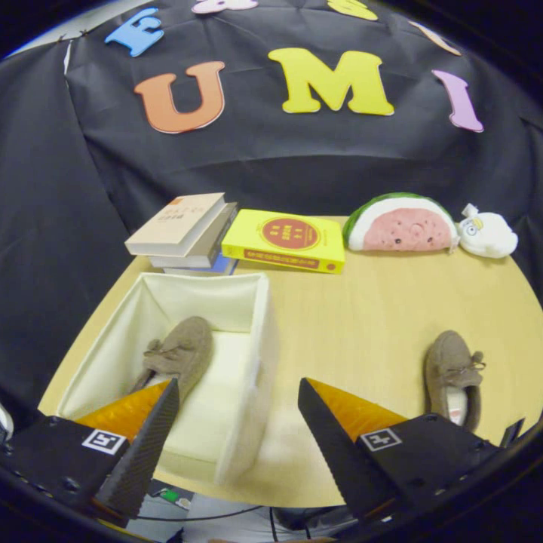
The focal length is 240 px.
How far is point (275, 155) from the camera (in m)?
0.707
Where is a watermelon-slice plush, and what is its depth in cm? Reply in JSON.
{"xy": [399, 223], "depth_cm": 46.2}
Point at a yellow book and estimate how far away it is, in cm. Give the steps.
Position in the image: (285, 240)
Edges: (228, 230), (344, 248)
Apparent size = √((344 - 228)² + (248 - 230)²) = 117 px
Actual size ≈ 26.4 cm
Distance = focal length · actual size / apparent size = 240 · 26.4 / 117 = 54.2 cm
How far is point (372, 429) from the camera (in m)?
0.073
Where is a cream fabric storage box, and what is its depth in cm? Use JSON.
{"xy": [259, 354], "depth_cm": 22.3}
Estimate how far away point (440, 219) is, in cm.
43.1
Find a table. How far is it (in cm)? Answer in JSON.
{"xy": [366, 317], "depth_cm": 39.2}
